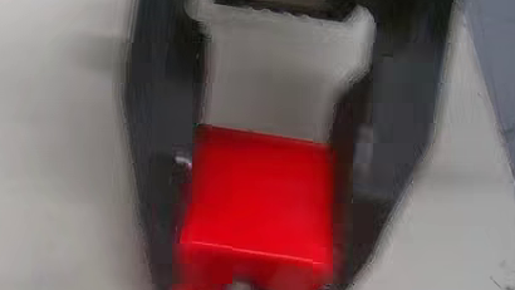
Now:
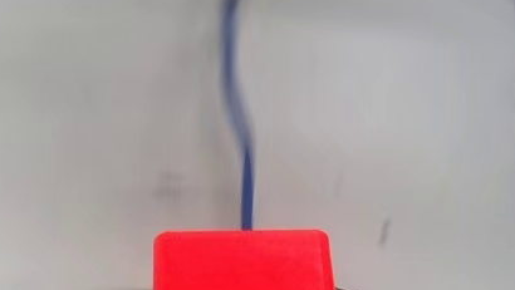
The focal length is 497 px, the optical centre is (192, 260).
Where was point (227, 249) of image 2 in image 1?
moved
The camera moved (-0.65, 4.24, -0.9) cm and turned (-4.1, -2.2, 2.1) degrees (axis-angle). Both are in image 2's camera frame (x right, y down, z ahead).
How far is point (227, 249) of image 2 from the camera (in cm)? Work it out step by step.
In image 1: it moved, so can't triangulate
Estimated depth ≈ 8.1 cm
